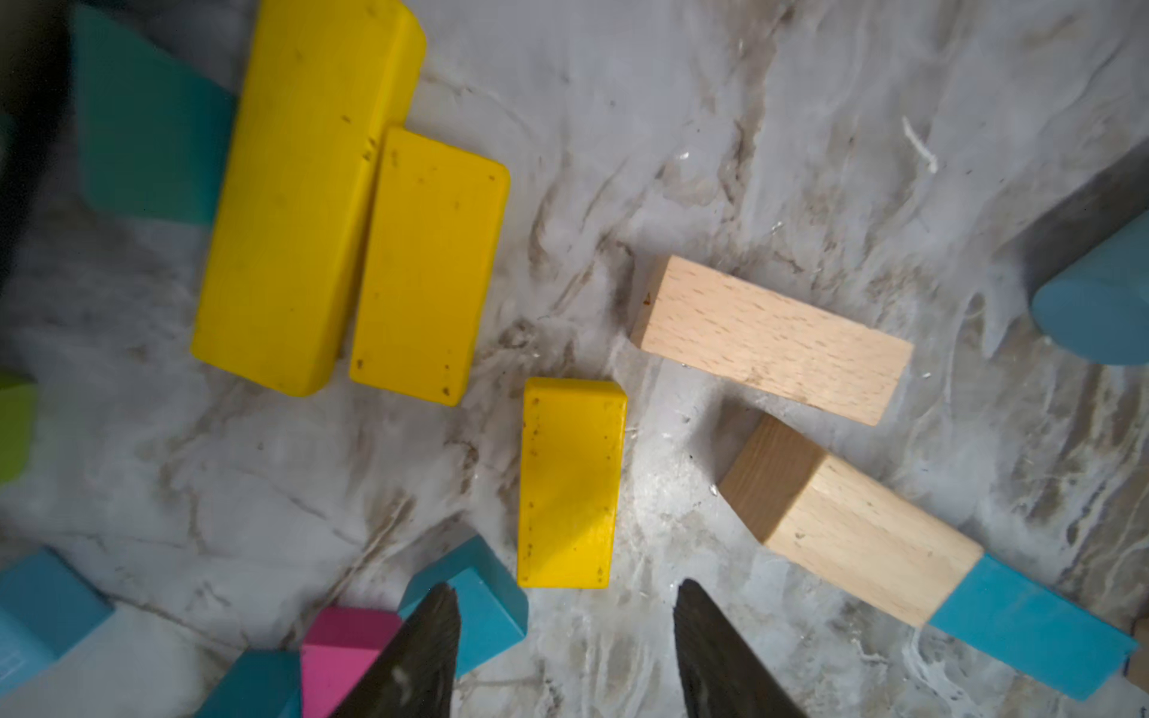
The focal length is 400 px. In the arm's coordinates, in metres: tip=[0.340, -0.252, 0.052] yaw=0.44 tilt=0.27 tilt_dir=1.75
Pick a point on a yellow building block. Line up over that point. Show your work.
Yellow building block: at (572, 410)
Going straight down, the gripper lands at: (562, 537)
Gap right in the picture ≈ 0.003 m
Gap up in the picture ≈ 0.037 m
Picture right, in the arm's axes = (cos(yaw), sin(yaw)) = (cos(0.44), sin(0.44)) = (0.905, 0.426)
Picture up, in the arm's axes = (-sin(yaw), cos(yaw)) = (-0.426, 0.905)
Move = gap right × picture right + gap up × picture up = 0.003 × (0.905, 0.426) + 0.037 × (-0.426, 0.905) = (-0.013, 0.035) m
New position = tip + move = (0.340, -0.252) + (-0.013, 0.035) = (0.327, -0.217) m
Length of the move = √((-0.013)² + 0.035²) = 0.037 m
Lined up to begin with (within 0.02 m)? 0.037 ≥ 0.02, so no
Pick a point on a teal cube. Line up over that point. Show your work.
Teal cube: at (492, 599)
Going straight down, the gripper lands at: (562, 537)
Gap right in the picture ≈ -0.021 m
Gap up in the picture ≈ -0.019 m
Picture right, in the arm's axes = (cos(yaw), sin(yaw)) = (cos(0.44), sin(0.44)) = (0.905, 0.426)
Picture up, in the arm's axes = (-sin(yaw), cos(yaw)) = (-0.426, 0.905)
Move = gap right × picture right + gap up × picture up = -0.021 × (0.905, 0.426) + (-0.019) × (-0.426, 0.905) = (-0.011, -0.026) m
New position = tip + move = (0.340, -0.252) + (-0.011, -0.026) = (0.329, -0.278) m
Length of the move = √((-0.011)² + (-0.026)²) = 0.028 m
Lined up to begin with (within 0.02 m)? 0.028 ≥ 0.02, so no
